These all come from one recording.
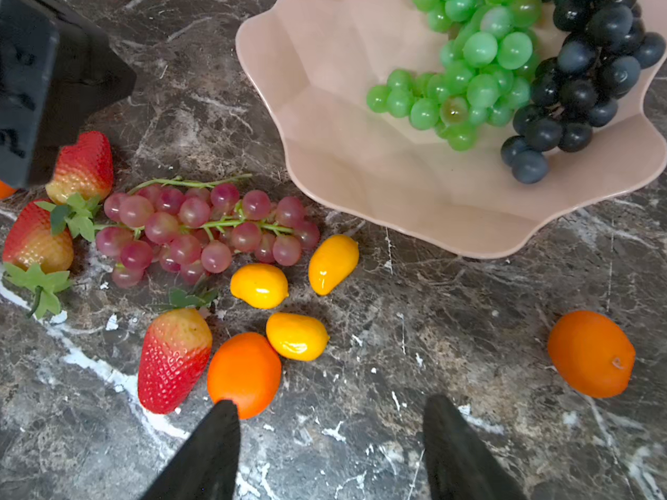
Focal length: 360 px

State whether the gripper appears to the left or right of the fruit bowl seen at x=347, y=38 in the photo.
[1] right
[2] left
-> 2
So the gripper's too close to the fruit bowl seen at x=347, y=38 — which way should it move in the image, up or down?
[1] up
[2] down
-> 2
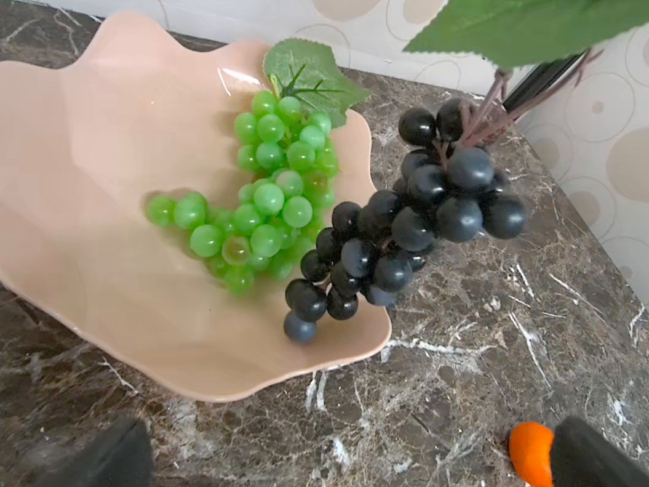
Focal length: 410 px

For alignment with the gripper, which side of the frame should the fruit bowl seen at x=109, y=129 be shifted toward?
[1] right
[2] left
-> 1
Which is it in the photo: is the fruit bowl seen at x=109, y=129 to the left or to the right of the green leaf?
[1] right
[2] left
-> 2
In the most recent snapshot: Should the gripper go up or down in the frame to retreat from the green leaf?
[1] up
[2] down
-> 2
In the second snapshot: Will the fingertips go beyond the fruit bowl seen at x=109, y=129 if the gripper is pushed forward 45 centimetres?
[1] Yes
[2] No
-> 1
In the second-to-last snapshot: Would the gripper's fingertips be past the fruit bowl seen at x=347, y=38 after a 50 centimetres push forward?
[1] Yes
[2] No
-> 1
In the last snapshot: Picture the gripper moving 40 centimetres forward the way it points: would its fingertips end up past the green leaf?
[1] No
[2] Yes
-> 2
